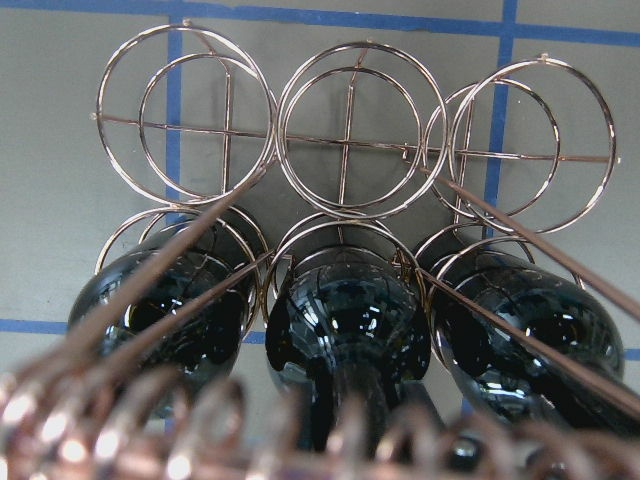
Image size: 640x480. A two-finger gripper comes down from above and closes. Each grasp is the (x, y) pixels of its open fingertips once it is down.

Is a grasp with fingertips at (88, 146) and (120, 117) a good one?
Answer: Yes

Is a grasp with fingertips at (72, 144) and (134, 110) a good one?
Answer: Yes

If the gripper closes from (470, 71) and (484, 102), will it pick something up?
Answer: Yes

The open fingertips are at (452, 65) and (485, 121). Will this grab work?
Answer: Yes

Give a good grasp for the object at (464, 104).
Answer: [[463, 73], [487, 103]]

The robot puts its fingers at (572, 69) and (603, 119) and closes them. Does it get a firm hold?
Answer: No

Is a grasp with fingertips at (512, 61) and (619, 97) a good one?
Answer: No

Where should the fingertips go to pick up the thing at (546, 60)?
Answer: [[577, 121], [615, 99]]

